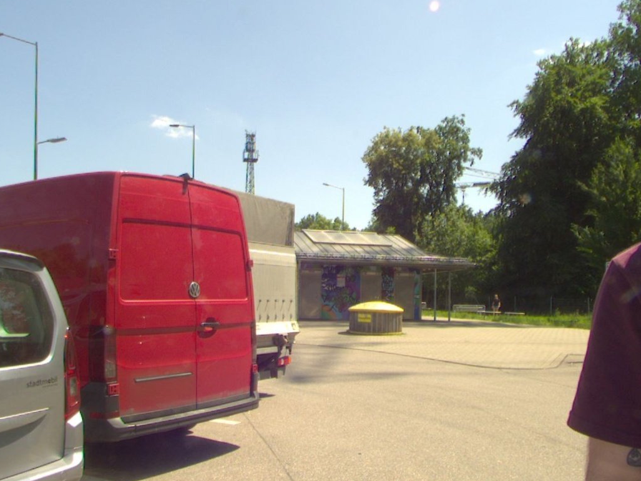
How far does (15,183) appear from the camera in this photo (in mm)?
5699

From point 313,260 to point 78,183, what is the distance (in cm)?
2226

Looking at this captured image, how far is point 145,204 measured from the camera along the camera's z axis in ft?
17.0

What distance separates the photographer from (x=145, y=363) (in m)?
4.96

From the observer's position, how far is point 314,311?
1146 inches

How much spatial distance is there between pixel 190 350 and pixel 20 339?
1911mm

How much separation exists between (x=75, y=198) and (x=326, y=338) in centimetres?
1544

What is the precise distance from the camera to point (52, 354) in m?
3.77

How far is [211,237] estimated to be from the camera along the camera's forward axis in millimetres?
5772

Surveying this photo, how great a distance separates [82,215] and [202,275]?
45.9 inches

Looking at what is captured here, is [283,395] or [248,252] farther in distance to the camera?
[283,395]

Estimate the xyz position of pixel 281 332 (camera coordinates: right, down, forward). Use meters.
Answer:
(-0.59, 1.32, 9.04)

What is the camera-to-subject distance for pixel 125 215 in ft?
16.3

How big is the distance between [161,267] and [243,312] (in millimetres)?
1119

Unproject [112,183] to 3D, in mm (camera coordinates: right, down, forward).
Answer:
(-1697, -447, 4965)

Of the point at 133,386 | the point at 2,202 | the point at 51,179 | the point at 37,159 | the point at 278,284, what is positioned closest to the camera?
the point at 133,386

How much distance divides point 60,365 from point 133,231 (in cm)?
150

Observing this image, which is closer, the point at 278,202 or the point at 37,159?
the point at 278,202

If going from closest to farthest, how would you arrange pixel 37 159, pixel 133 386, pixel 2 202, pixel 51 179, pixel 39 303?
pixel 39 303 < pixel 133 386 < pixel 51 179 < pixel 2 202 < pixel 37 159

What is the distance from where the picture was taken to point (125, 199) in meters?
5.02

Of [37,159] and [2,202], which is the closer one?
[2,202]

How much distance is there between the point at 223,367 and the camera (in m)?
5.67

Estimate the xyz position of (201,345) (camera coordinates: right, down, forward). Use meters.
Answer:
(-1.09, 0.91, 5.47)
